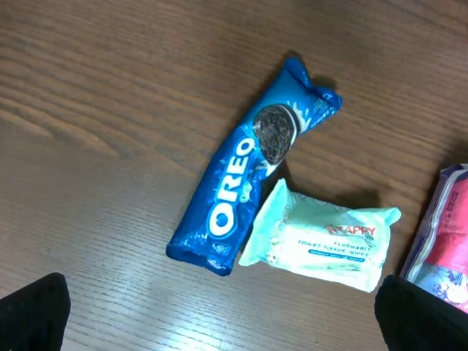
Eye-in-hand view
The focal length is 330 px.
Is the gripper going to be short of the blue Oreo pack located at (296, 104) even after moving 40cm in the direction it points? no
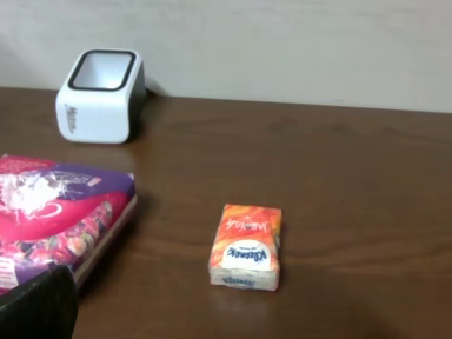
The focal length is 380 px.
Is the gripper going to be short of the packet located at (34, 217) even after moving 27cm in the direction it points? no
